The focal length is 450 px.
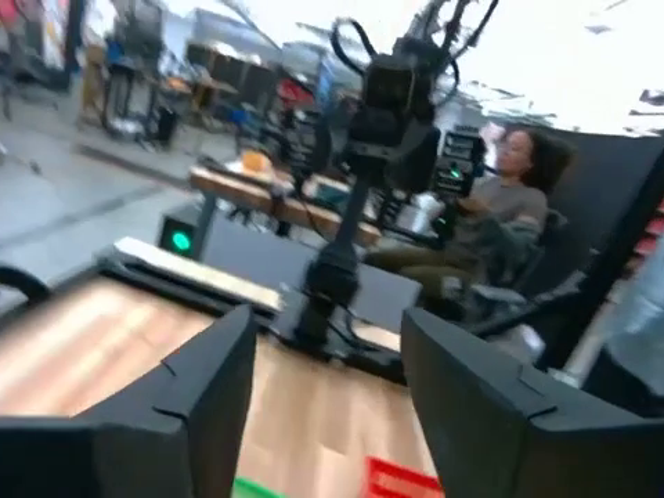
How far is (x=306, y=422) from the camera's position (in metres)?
0.562

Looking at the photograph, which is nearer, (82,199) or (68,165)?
(82,199)

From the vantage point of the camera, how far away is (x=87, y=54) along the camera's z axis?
198.95 inches

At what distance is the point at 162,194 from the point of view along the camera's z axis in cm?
426.4

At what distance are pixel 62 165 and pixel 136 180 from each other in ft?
2.238

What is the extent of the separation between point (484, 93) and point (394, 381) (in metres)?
4.526

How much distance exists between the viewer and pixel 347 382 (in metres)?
0.682

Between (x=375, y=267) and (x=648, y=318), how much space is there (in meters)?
1.749

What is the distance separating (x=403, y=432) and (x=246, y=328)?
1.914 feet

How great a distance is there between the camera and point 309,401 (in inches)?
23.74

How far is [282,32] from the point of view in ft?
15.952

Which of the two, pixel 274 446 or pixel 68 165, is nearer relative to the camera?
pixel 274 446

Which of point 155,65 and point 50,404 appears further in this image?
point 155,65

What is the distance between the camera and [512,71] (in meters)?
4.559

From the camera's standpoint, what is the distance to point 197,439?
6.0cm

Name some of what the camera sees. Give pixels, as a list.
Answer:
- seated person (512,180)

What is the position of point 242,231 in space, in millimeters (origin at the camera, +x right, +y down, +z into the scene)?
(-339, -65, 1672)

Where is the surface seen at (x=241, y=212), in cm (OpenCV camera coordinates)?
(-38.0, -15.3, 184.5)
